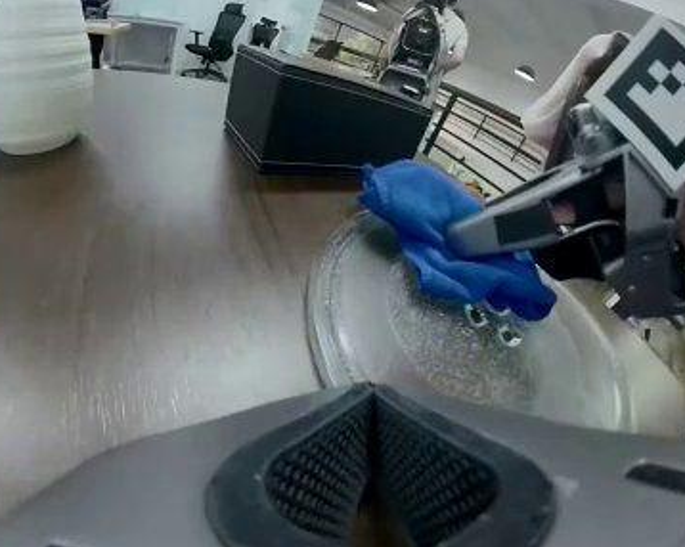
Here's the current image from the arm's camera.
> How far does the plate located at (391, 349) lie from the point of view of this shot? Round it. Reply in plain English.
The distance between the lens and the plate located at (391, 349) is 6 inches.
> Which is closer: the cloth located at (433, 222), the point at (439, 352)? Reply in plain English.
Of the cloth located at (433, 222) and the point at (439, 352), nearest the camera position is the point at (439, 352).
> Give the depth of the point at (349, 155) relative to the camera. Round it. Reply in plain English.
The point at (349, 155) has a depth from the camera of 11 inches.
